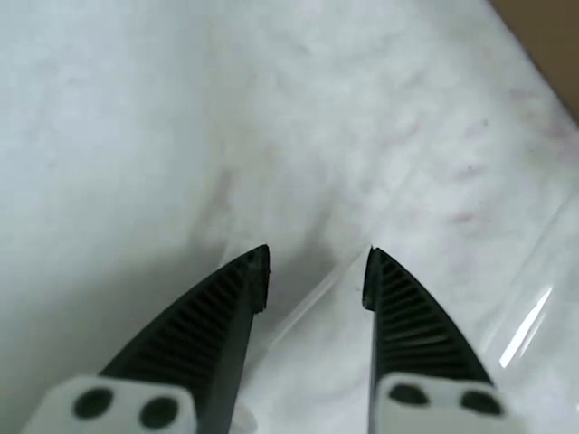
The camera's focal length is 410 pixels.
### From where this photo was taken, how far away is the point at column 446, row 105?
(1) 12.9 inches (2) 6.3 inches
2

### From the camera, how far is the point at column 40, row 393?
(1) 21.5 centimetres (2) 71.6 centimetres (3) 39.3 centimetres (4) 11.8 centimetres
4

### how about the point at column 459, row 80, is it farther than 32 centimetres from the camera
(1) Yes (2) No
2

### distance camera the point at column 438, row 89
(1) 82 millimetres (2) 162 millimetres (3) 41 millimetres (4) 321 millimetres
2

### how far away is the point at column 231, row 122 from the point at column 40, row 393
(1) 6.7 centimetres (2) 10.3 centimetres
2

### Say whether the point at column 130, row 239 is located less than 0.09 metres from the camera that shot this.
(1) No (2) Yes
1

